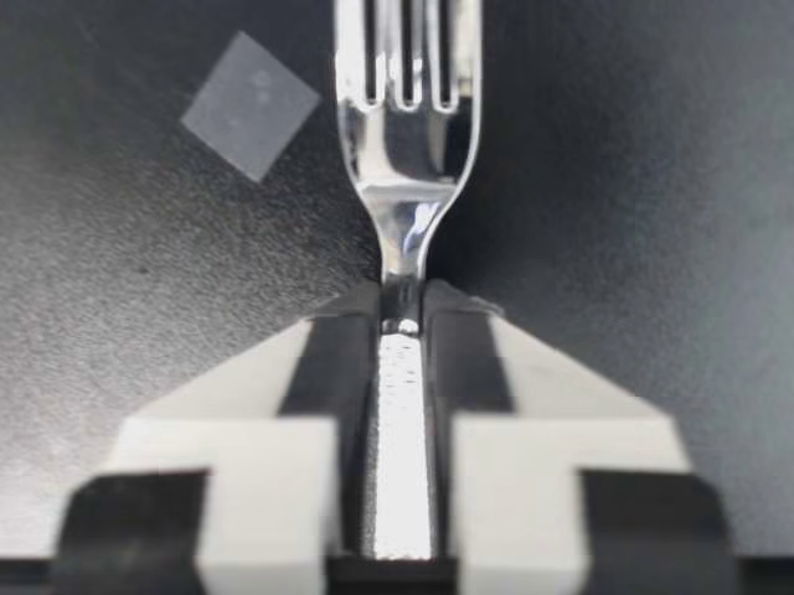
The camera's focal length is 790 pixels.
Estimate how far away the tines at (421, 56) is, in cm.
12.7
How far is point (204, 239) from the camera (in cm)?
16.2
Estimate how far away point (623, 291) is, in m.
0.158
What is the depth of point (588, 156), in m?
0.147
